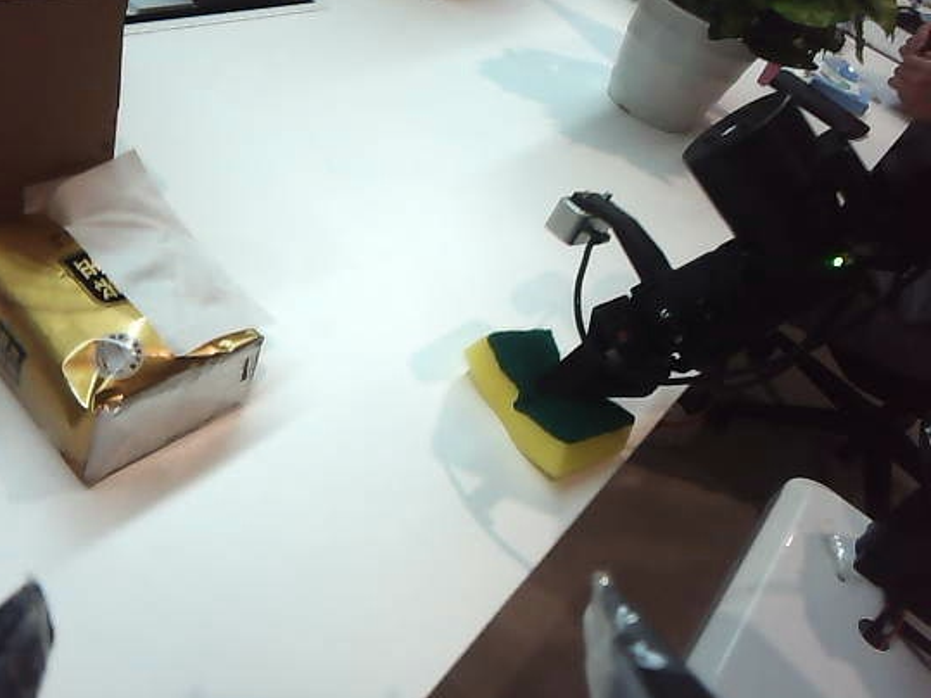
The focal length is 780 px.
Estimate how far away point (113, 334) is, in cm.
37.1
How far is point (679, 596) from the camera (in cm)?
137.8
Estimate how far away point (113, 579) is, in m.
0.352
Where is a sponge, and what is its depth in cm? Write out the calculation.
Pixel: (563, 434)
Endpoints: (483, 338), (601, 459)
Apparent size = √((601 - 483)² + (459 - 338)²) = 169 px
Physical size ≈ 10.4 cm
Depth = focal length · physical size / apparent size = 780 · 10.4 / 169 = 48.0 cm
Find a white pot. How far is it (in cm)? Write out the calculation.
Pixel: (672, 73)
Endpoints: (641, 118), (701, 21)
Apparent size = √((701 - 641)² + (118 - 21)²) = 114 px
Physical size ≈ 13.0 cm
Depth = focal length · physical size / apparent size = 780 · 13.0 / 114 = 88.9 cm
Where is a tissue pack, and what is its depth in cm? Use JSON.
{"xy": [64, 339], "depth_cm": 36.8}
